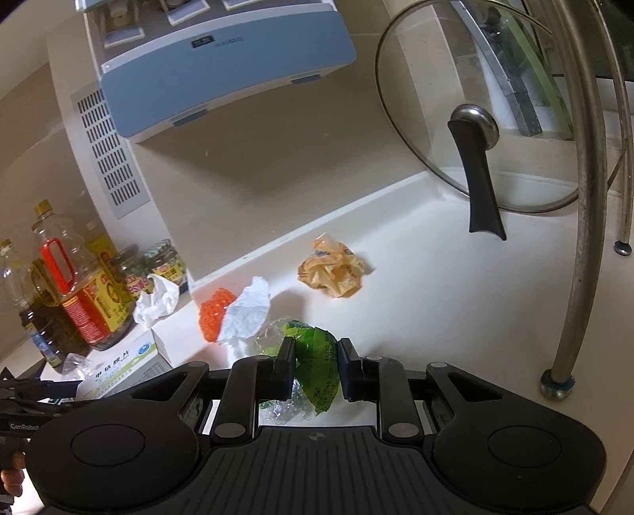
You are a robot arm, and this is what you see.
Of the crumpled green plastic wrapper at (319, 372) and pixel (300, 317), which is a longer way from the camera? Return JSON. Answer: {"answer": "pixel (300, 317)"}
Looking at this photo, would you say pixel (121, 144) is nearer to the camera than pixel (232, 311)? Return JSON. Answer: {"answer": false}
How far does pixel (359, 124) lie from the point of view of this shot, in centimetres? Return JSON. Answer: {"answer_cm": 42.1}
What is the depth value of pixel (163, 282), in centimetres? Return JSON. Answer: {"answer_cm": 48.4}
